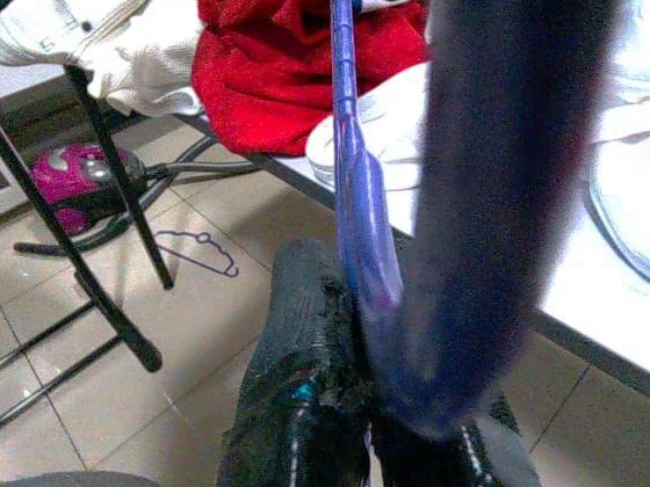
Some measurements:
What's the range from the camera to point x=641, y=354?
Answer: about 20.5 cm
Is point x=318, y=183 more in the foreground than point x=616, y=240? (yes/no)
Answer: no
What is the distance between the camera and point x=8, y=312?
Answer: about 117.6 cm
